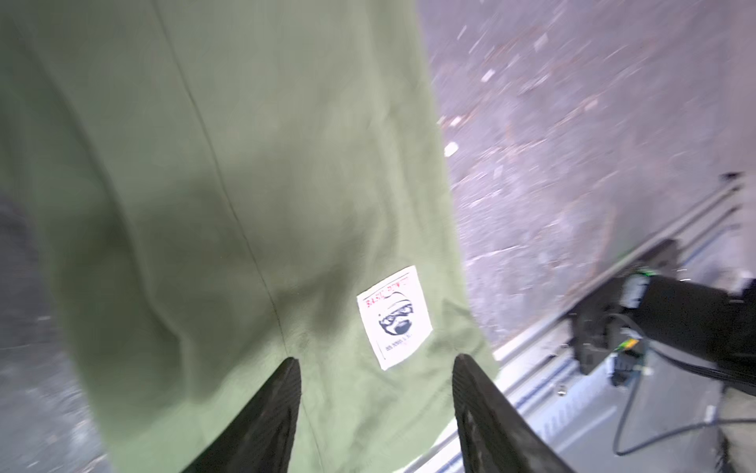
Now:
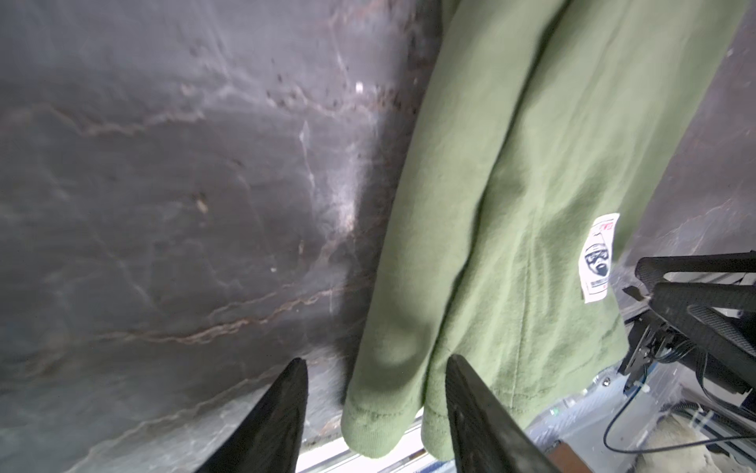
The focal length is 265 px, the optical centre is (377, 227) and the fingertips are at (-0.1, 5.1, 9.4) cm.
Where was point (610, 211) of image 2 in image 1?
[391, 271]
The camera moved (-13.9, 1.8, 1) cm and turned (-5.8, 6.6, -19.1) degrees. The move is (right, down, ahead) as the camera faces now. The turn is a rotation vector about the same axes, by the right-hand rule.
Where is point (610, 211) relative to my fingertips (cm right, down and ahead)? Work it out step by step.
Match in image 1: (391, 271)
Lens distortion: small
Corrected for the turn = (391, 271) rotated by (5.8, -6.6, 19.1) degrees = (350, 241)
Shift in x = 350 - 610 = -260 px
Pixels from centre = 350 - 377 = -27 px
Depth = (focal length · move right - pixels from centre · move ahead) / shift = (265 · (-13.9) - (-27) · 1) / (-260) = (-3683.5 - (-27)) / (-260) = -3656.5 / (-260) = 14.1 cm
Right of the camera = (x - centre x) · depth / focal length = (610 - 377) · 14.1 / 265 = 12.4 cm
Down from the camera = (y - centre y) · depth / focal length = (211 - 227) · 14.1 / 265 = -0.9 cm
From the fingertips = (right, down, depth) - fingertips = (12.4, -0.9, 14.1) - (-0.1, 5.1, 9.4) = (12.5, -6.0, 4.7) cm
If I closed now, would that point be between the fingertips? no
